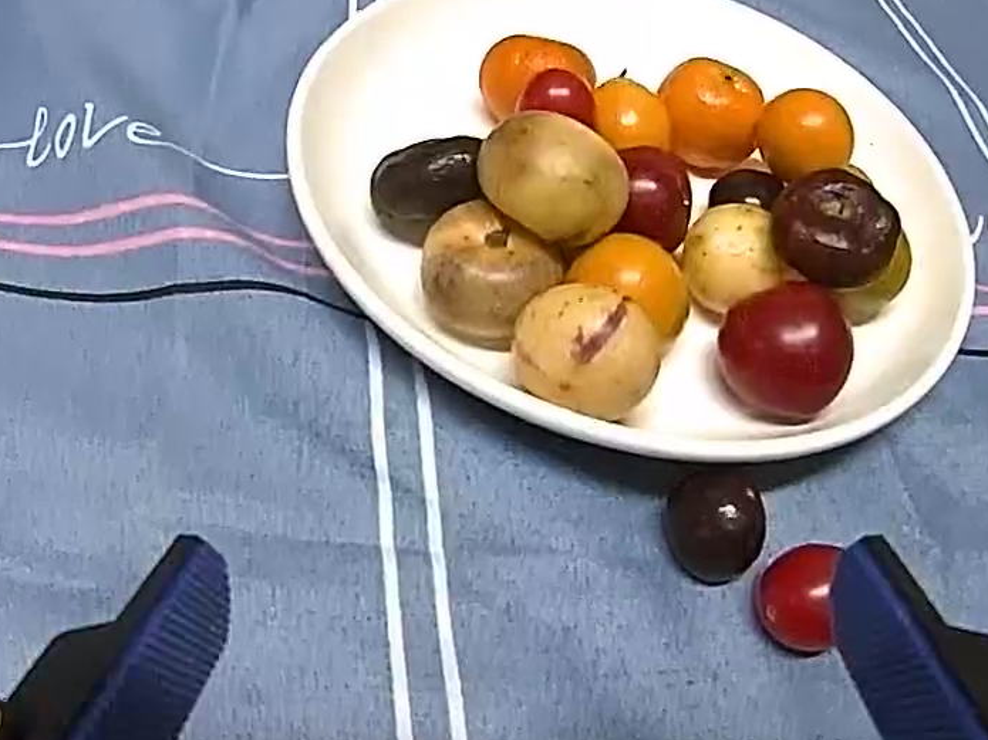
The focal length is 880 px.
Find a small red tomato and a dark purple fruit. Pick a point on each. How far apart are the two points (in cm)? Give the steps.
Small red tomato: at (798, 597), depth: about 21.3 cm
Dark purple fruit: at (712, 526), depth: about 22.5 cm
Gap across the image: about 2.8 cm
Depth gap = 22.5 - 21.3 = 1.2 cm
Total distance = sqrt(gap across the image^2 + depth gap^2) = sqrt(2.8^2 + 1.2^2) = 3.0 cm
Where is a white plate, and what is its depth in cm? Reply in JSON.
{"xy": [414, 75], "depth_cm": 33.9}
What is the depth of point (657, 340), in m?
0.23
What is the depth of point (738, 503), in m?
0.23
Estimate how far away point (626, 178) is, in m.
0.26
